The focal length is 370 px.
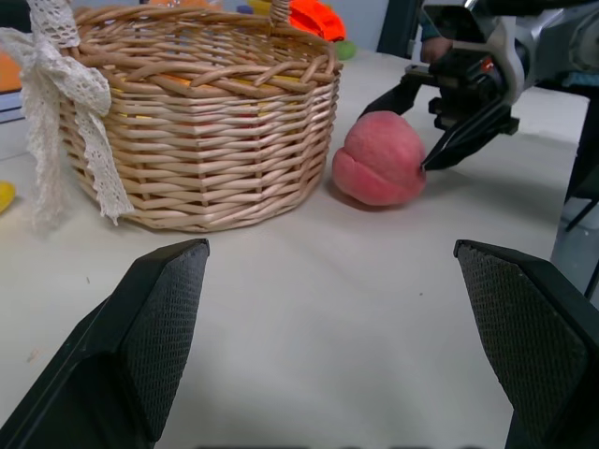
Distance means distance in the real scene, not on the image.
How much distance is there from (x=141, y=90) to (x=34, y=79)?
58 millimetres

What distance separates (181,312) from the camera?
83 millimetres

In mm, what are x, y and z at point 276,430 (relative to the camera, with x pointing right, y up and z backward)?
(-9, -79, -143)

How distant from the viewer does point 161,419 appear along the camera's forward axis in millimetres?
72

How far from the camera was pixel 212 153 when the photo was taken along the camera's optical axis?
0.205 metres

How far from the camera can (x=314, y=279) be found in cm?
21.3

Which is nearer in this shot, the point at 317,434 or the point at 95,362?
the point at 95,362

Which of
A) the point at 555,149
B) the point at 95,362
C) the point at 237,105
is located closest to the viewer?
the point at 95,362

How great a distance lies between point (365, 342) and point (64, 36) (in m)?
0.210

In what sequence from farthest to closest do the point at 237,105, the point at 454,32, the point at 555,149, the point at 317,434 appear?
1. the point at 555,149
2. the point at 454,32
3. the point at 237,105
4. the point at 317,434

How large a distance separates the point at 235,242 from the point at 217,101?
86 millimetres

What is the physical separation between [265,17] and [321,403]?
0.310m

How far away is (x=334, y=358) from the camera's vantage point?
0.559 feet

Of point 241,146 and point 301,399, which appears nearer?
point 301,399

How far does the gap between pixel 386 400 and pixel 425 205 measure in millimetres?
173

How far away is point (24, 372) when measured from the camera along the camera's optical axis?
154mm

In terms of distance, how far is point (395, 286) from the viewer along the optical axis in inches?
8.39

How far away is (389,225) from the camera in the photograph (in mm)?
263

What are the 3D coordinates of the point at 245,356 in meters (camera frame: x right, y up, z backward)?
(-0.025, -0.059, -0.168)

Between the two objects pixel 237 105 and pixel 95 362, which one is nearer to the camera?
pixel 95 362

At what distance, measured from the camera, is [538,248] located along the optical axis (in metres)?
0.257

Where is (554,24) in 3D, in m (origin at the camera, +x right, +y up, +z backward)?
(0.192, 0.153, -0.277)

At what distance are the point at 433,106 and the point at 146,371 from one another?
321 mm
